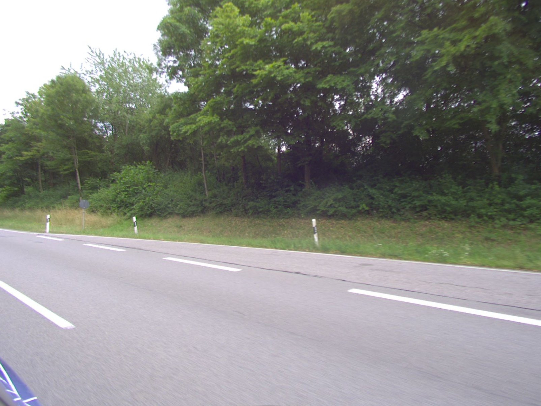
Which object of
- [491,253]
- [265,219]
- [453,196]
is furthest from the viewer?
[265,219]

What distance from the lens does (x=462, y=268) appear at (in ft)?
25.6

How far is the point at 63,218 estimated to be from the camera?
28.5 metres

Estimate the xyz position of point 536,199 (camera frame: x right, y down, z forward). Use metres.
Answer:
(9.19, -0.12, 11.65)

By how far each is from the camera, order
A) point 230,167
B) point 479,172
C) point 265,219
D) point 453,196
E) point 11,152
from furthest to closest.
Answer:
point 11,152 > point 230,167 > point 265,219 > point 479,172 > point 453,196

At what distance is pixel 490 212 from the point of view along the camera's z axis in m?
12.5

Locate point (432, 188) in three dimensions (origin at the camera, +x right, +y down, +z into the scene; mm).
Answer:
(7132, -599, 14817)

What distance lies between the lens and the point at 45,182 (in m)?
48.9

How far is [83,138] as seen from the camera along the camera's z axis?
1377 inches

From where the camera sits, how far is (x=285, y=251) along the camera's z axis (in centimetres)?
1101

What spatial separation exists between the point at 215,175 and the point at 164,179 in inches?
209

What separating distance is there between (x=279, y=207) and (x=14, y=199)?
43.3m

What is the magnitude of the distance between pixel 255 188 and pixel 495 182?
13.0 m

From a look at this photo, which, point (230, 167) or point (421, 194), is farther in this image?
point (230, 167)

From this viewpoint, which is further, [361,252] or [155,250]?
[155,250]

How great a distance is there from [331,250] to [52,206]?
3362 centimetres

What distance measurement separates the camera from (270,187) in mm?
21840

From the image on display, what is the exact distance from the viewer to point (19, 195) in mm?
48595

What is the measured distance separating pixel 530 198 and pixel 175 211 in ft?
60.8

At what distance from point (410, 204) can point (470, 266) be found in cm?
641

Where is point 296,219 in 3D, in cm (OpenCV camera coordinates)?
(136, 80, 1747)

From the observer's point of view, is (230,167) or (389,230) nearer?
(389,230)

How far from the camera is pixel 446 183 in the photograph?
1354cm
